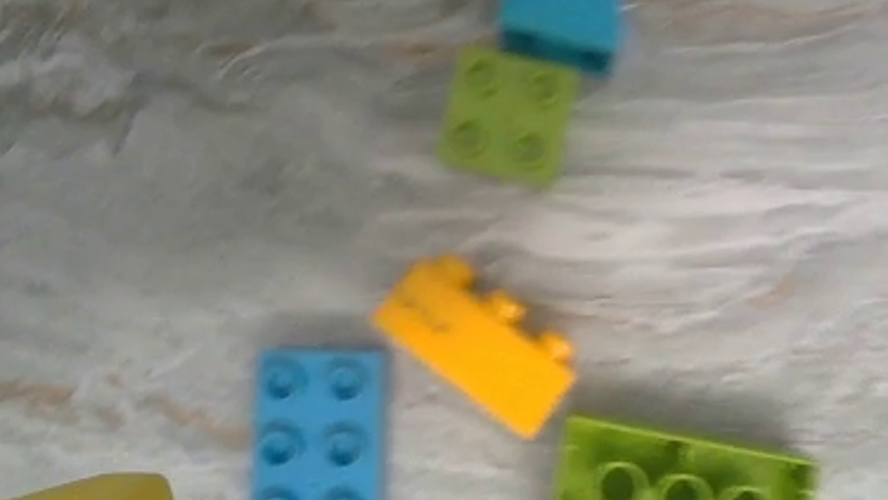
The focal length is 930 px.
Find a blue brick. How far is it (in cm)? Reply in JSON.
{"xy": [318, 475], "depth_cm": 23.0}
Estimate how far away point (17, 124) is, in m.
0.259
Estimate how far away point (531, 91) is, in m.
0.240
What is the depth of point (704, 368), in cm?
25.3
